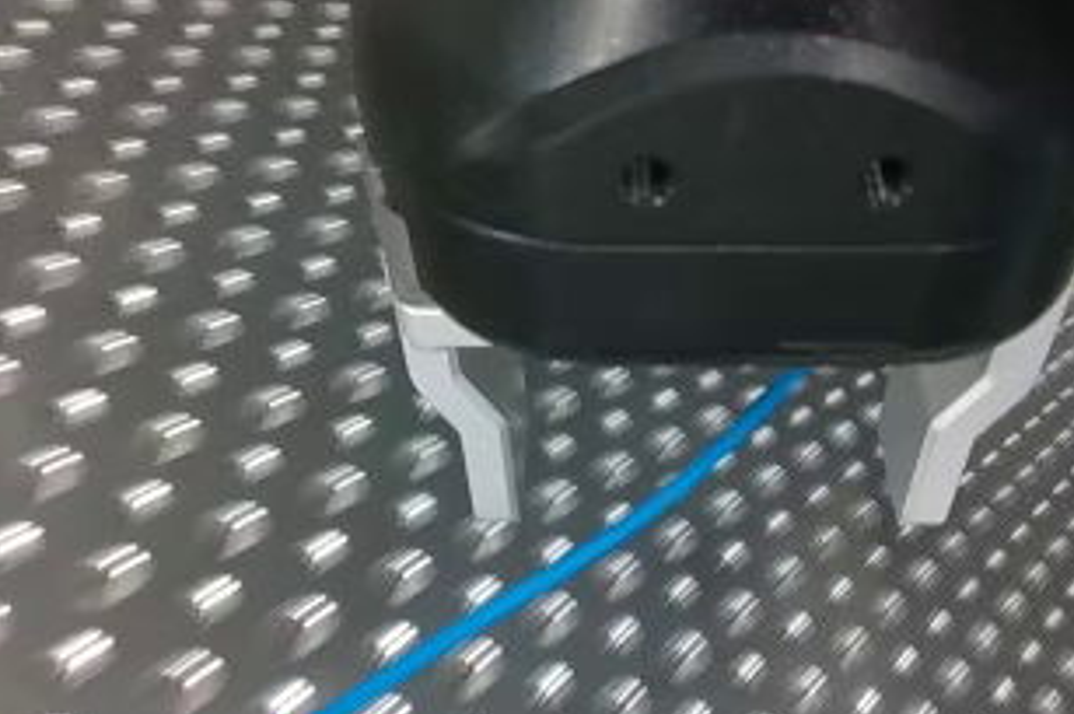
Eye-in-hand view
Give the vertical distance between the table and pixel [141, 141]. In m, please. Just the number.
0.000
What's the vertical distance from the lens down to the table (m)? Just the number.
0.142
